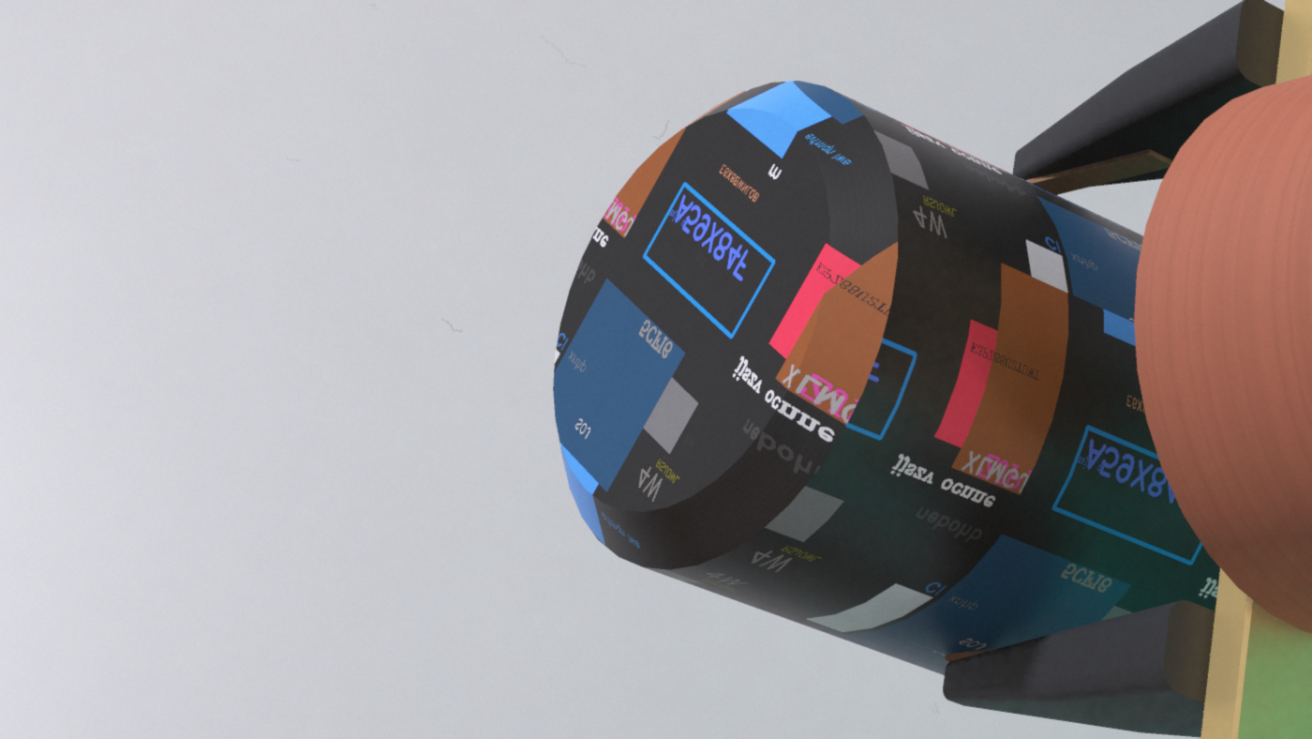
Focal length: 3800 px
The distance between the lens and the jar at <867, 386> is 47 cm.
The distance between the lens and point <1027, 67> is 141 cm.
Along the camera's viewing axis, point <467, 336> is 136 cm out.
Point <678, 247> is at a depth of 50 cm.
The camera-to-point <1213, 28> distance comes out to 49 cm.
